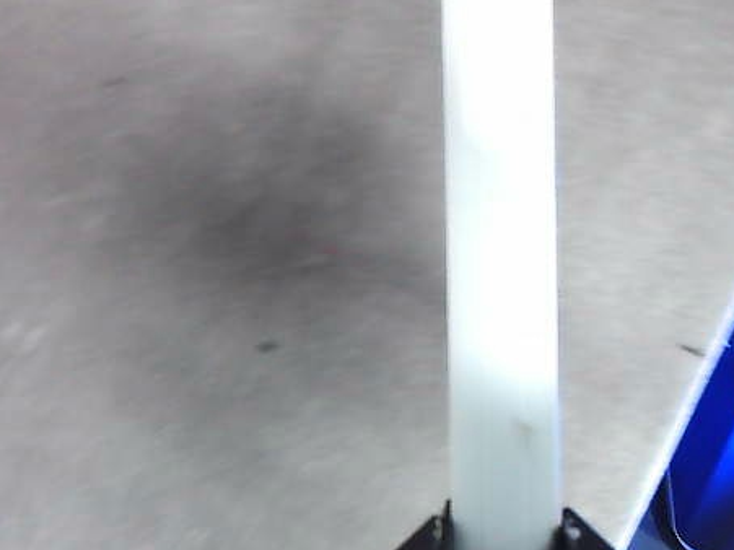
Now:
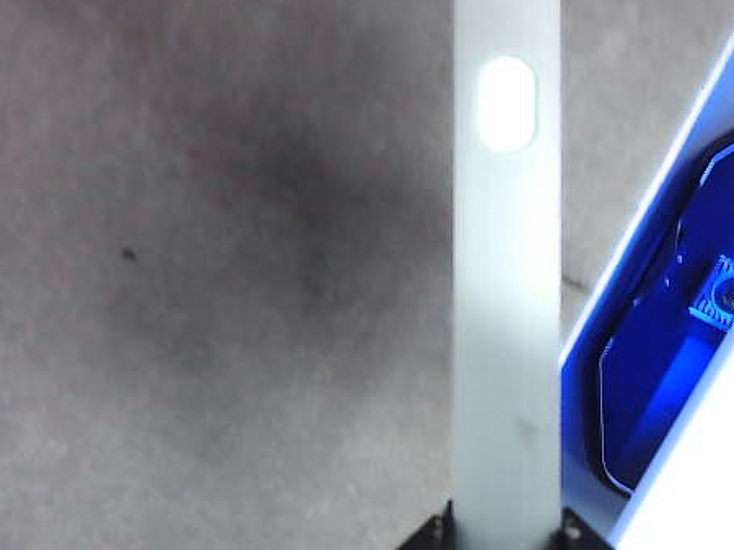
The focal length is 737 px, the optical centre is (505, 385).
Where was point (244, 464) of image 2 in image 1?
[375, 536]
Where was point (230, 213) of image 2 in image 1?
[359, 300]
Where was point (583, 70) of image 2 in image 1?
[688, 150]
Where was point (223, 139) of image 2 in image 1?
[353, 232]
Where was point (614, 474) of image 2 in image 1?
[689, 541]
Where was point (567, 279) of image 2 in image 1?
[681, 346]
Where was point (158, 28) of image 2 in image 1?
[293, 137]
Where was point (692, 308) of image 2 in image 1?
out of view
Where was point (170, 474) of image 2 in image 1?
[303, 549]
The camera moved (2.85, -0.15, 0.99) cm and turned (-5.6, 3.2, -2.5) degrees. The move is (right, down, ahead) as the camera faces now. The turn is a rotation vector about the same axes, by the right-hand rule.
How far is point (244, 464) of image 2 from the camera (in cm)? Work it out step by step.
Same point in image 1: (375, 536)
Lens distortion: small
Corrected for the turn = (375, 536) rotated by (5.6, -3.2, 2.5) degrees = (329, 457)
Parallax in x = 329 - 244 = 85 px
Pixels from centre = 329 - 505 = -176 px
Depth = (focal length × move right - pixels from centre × move ahead) / parallax = (737 × 2.85 - (-176) × 0.99) / 85 = (2100.45 - (-174.24)) / 85 = 2274.69 / 85 = 26.8 cm
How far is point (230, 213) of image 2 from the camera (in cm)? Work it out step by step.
Same point in image 1: (359, 300)
Lens distortion: small
Corrected for the turn = (359, 300) rotated by (5.6, -3.2, 2.5) degrees = (318, 217)
Parallax in x = 318 - 230 = 88 px
Pixels from centre = 318 - 505 = -187 px
Depth = (focal length × move right - pixels from centre × move ahead) / parallax = (737 × 2.85 - (-187) × 0.99) / 88 = (2100.45 - (-185.13)) / 88 = 2285.58 / 88 = 26.0 cm
